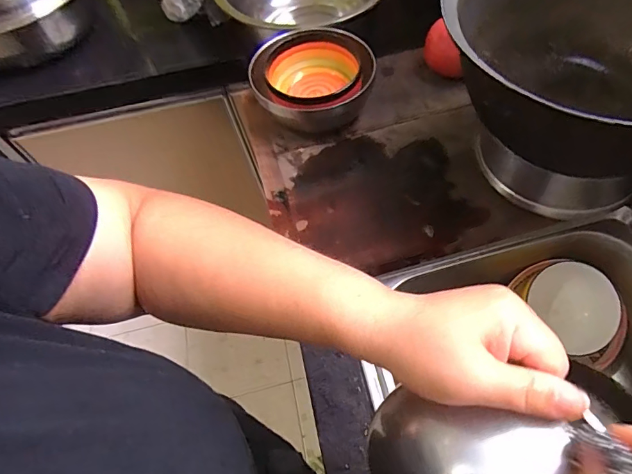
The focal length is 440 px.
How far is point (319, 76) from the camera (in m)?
0.611
